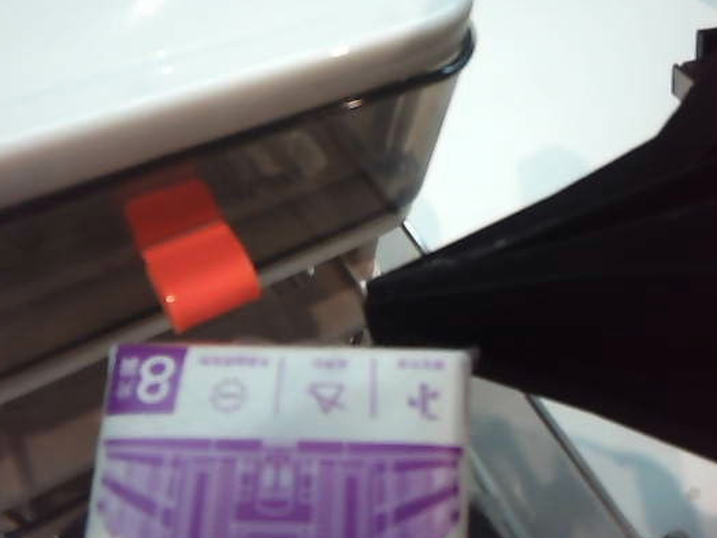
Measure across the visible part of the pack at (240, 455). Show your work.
Real size ≈ 4.5 cm
Edge pixels: (97, 454), (467, 459)
Size in the image = √((467 − 97)² + (459 − 454)²) = 370 px
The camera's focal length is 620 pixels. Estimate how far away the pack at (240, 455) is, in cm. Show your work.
Depth = focal length × real size / size in the image = 620 × 4.5 / 370 = 7.5 cm
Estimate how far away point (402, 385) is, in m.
0.079
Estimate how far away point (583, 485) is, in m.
0.220
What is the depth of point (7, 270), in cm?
10.0
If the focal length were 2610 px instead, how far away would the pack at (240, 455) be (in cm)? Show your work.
Depth = focal length × real size / size in the image = 2610 × 4.5 / 370 = 31.7 cm
